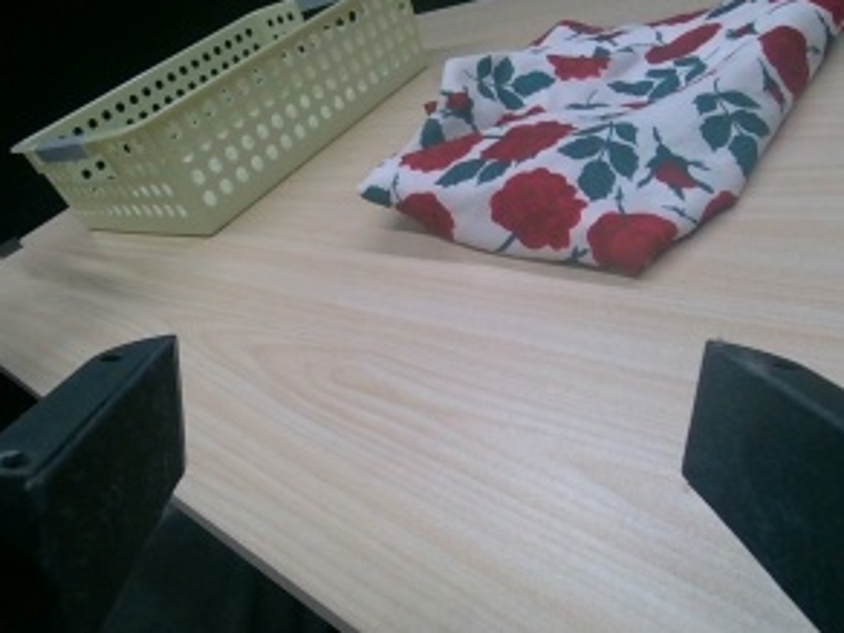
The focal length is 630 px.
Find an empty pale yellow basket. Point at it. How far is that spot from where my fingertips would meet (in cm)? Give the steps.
Where the fingertips would meet: pixel (421, 357), depth ≈ 11.2 cm
Empty pale yellow basket: pixel (224, 96), depth ≈ 40.4 cm
Forward = object depth − fingertip depth = 40.4 − 11.2 = 29.2 cm
Right of the fingertips ≈ -10.4 cm
Down from the fingertips ≈ -15.1 cm
Distance = √(forward² + right² + down²) = √(29.2² + (-10.4)² + (-15.1)²) = 34.5 cm
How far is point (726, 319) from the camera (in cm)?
19.3
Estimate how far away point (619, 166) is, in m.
0.24
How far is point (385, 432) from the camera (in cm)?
20.9
